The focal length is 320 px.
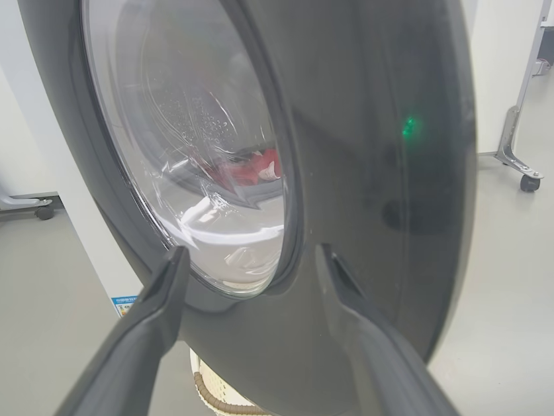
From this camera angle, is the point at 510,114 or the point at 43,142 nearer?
the point at 43,142

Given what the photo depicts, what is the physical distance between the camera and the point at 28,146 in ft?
3.23

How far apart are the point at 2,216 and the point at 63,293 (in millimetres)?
586

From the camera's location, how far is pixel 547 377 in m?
0.56

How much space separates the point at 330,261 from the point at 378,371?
3.7 cm

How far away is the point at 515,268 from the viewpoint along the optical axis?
2.633 ft

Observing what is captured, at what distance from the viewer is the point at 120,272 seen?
558mm

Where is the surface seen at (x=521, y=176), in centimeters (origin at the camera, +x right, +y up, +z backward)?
(86.0, 11.0, -120.2)

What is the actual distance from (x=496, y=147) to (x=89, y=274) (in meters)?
1.39

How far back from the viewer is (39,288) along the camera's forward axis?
805 millimetres

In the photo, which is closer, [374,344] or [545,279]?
[374,344]

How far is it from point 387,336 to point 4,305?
1018 millimetres

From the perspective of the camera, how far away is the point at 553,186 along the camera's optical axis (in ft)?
3.71

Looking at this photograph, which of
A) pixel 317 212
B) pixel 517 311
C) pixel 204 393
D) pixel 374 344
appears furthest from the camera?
pixel 517 311

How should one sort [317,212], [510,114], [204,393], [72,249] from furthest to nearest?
[510,114]
[72,249]
[204,393]
[317,212]

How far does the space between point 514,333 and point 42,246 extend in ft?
4.13

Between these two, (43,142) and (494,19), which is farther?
(494,19)

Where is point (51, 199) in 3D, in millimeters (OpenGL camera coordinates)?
(-815, 31, -1101)

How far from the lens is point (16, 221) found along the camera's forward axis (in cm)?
112.8

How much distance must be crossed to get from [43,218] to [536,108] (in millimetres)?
2489

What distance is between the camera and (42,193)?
3.542 feet

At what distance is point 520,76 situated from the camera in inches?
42.03

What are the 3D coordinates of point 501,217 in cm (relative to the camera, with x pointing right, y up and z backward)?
(65.3, -2.9, -99.4)
